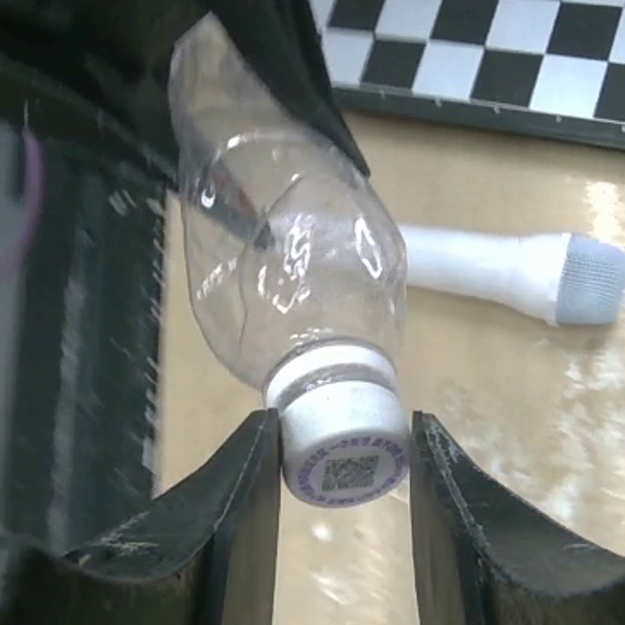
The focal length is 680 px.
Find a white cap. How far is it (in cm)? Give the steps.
Location: (345, 429)
Endpoints: (322, 347), (359, 503)
Apparent size = √((359 - 322)² + (503 - 347)²) = 160 px
True size ≈ 3.5 cm
Depth = focal length × true size / apparent size = 680 × 3.5 / 160 = 14.9 cm
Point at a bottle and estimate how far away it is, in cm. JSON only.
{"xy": [295, 248], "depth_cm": 16.5}
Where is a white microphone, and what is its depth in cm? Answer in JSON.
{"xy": [555, 276], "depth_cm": 32.9}
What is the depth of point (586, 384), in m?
0.360
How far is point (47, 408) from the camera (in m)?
0.442
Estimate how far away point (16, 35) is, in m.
0.179
